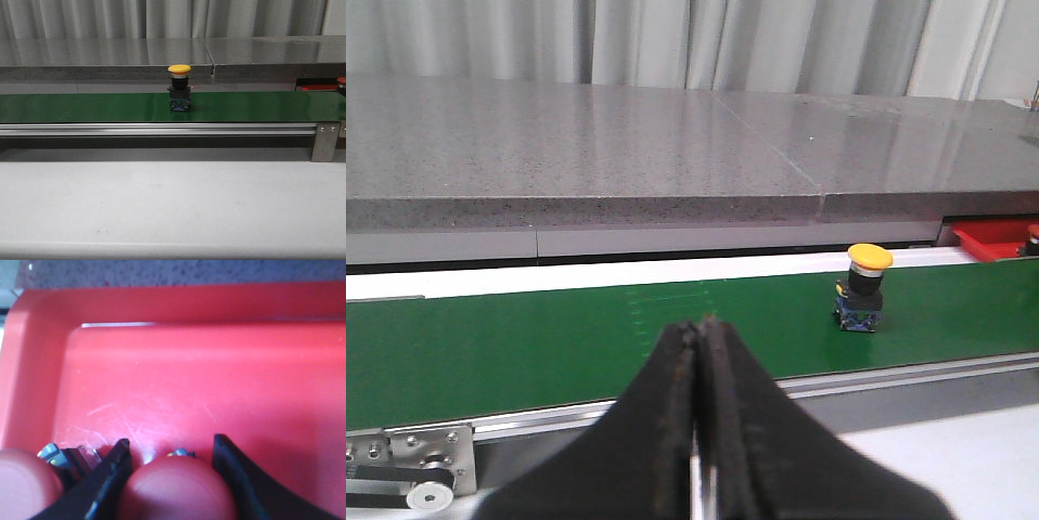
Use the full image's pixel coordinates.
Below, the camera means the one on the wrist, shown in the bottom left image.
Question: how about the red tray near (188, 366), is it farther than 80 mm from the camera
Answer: Yes

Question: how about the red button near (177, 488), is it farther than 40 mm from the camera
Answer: Yes

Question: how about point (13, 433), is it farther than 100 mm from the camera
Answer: Yes

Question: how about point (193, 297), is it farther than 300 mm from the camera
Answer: No

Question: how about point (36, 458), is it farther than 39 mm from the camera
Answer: Yes

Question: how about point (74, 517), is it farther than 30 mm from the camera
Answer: Yes

